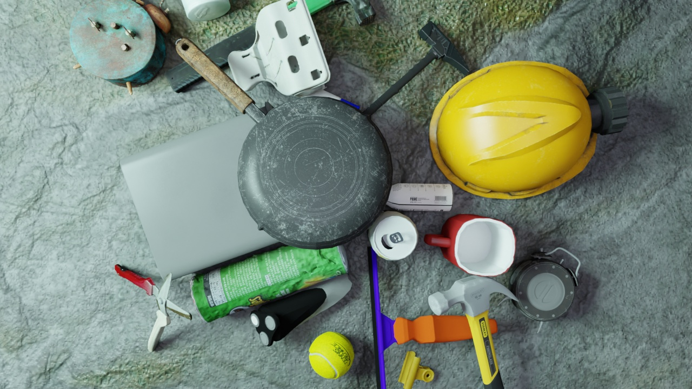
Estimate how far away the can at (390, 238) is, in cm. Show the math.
Edge pixels: (368, 235), (418, 235)
True span across the line of sight ≈ 7.0 cm
Span in the image = 418 - 368 = 50 px
Focal length ≈ 500 px
Depth = focal length · true span / span in the image = 500 · 7.0 / 50 = 70.0 cm
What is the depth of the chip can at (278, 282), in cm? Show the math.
Edge pixels: (193, 301), (345, 249)
True span across the line of sight ≈ 23.4 cm
Span in the image = √((345 - 193)² + (301 - 249)²) = 161 px
Depth = focal length · true span / span in the image = 500 · 23.4 / 161 = 72.7 cm
